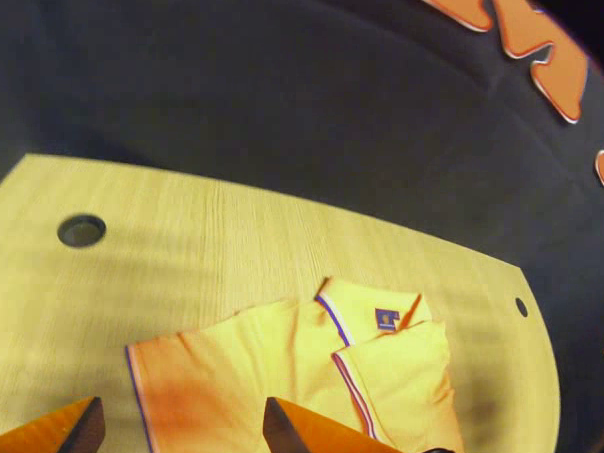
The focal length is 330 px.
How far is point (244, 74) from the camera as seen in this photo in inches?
12.85

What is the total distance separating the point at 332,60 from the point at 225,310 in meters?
0.335

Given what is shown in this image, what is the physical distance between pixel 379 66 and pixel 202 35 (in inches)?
7.74

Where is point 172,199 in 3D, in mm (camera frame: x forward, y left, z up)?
(404, 171, 44)

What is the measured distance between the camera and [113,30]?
241 mm

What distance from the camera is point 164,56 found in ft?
0.937

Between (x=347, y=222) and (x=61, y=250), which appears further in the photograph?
(x=347, y=222)

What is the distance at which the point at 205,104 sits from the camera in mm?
347

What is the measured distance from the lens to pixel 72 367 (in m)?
0.190

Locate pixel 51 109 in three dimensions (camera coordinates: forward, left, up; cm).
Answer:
(28.7, 28.9, 18.6)

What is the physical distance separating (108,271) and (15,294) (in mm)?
105

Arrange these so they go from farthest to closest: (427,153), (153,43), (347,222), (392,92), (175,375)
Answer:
(347,222), (427,153), (392,92), (153,43), (175,375)

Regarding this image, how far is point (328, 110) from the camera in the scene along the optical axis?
37.9 cm

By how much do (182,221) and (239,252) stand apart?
3.37 inches

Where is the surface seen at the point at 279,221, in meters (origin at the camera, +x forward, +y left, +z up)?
(0.454, 0.032, 0.008)

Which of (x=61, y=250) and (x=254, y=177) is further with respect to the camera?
(x=254, y=177)

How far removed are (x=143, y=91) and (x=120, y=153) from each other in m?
0.118

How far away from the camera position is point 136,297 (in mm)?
273

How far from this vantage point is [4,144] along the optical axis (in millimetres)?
276

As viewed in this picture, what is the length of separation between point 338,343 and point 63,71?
0.469m

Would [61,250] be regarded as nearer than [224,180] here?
Yes

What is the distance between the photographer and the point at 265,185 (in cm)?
48.4

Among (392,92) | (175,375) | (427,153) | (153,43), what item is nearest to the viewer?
(175,375)
